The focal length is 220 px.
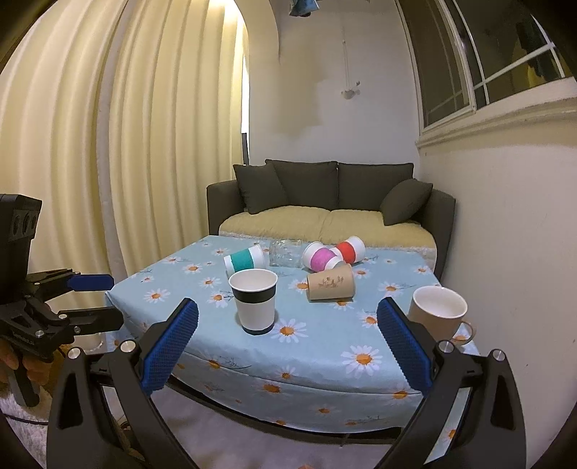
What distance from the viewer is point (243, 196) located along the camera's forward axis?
1.336m

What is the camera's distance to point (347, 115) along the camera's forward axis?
1.463 metres

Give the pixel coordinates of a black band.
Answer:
(253, 300)

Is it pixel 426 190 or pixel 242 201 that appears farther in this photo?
pixel 242 201

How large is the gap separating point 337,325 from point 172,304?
12.94 inches

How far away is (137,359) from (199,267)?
1.829 feet

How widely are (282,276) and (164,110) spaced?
114.3 cm

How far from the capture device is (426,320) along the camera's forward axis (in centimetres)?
26.1

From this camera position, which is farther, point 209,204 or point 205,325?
point 209,204

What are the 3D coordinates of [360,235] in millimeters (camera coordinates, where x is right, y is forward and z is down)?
(359, 1019, -20)

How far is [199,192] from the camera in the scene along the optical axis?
140.8 cm

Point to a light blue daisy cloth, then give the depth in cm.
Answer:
(325, 346), 30.7 cm

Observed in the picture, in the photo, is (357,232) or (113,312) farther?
(357,232)

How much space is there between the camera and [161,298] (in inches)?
16.72

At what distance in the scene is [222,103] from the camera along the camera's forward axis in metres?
1.468

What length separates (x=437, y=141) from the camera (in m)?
1.002

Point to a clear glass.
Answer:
(286, 253)

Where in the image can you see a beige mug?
(438,313)

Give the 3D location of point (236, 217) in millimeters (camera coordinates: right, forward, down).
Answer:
(-283, 1259, -129)

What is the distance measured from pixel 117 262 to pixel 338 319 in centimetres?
95.7

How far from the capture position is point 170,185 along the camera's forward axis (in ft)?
3.674

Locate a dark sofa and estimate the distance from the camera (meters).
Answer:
(325, 202), 1.517 meters
